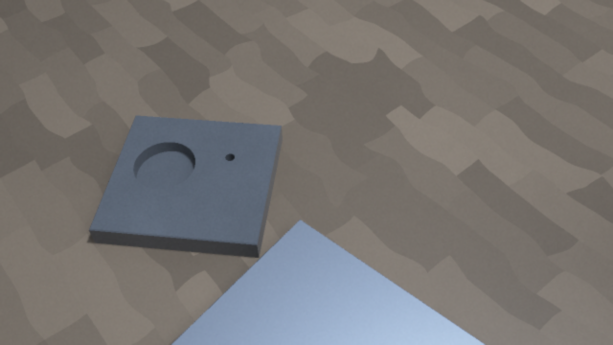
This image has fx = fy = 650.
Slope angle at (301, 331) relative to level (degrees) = 0
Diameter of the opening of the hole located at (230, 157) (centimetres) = 0.4
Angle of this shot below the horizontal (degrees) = 50
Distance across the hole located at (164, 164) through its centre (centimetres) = 2.8
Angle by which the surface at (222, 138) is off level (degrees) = 0
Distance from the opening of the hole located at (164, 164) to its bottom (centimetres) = 0.6
